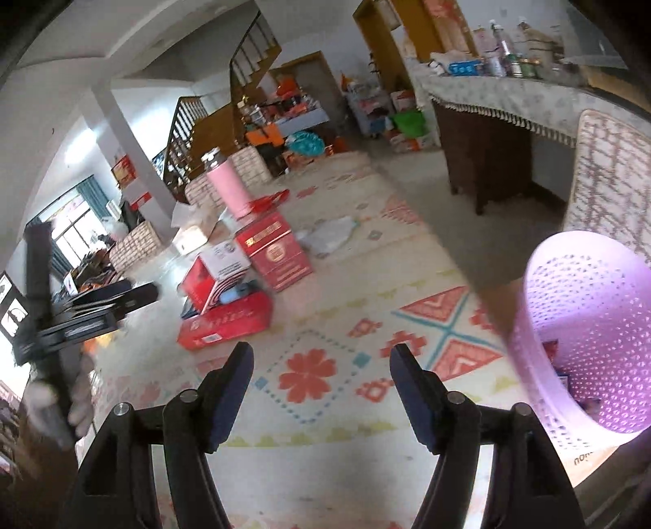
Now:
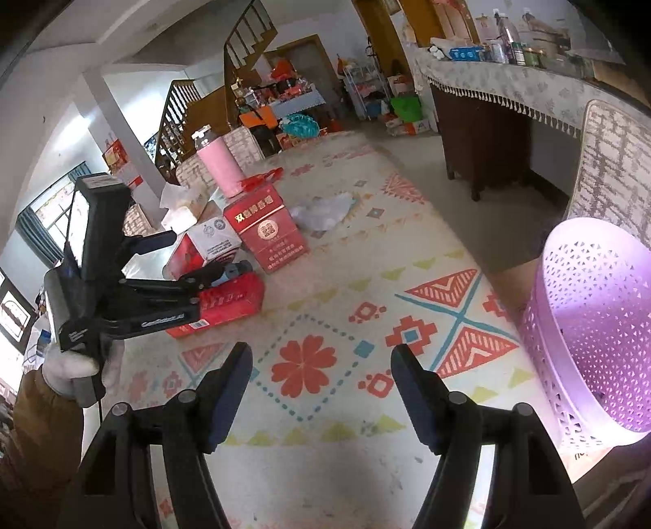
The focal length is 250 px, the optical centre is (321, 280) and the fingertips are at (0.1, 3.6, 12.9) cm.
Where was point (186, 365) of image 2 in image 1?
[199, 376]
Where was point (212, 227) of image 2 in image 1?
[223, 250]
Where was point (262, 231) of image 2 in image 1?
[270, 254]
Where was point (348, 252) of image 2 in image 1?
[349, 273]
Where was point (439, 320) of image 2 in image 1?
[429, 333]
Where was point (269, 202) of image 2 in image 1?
[277, 227]
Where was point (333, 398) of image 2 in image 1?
[334, 404]
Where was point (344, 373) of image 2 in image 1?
[343, 381]
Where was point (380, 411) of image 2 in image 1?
[376, 415]
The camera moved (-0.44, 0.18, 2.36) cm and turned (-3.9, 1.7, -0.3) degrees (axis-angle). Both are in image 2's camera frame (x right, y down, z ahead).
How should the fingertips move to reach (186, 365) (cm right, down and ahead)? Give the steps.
In image 1: (199, 376)
Lens distortion: too large to triangulate
Depth by eye: about 23.3 cm
Right of the camera: about -14.7 cm
Down from the camera: about 9.3 cm
From the fingertips = (right, down, depth) - fingertips = (-14.7, 9.3, 23.3) - (0.1, 3.6, 12.9) = (-14.8, 5.7, 10.4) cm
Would the fingertips close on that exact spot? no
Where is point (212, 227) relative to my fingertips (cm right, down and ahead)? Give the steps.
In image 1: (223, 250)
Lens distortion: small
Without the rotation = (223, 250) rotated by (3.9, -1.7, 0.3) degrees = (213, 232)
Disparity in y = 232 - 227 = 5 px, too small to triangulate
Depth by eye: about 23.6 cm
Right of the camera: about -11.2 cm
Down from the camera: about -5.4 cm
From the fingertips = (right, down, depth) - fingertips = (-11.2, -5.4, 23.6) - (0.1, 3.6, 12.9) = (-11.3, -9.0, 10.7) cm
Would the fingertips close on that exact spot? no
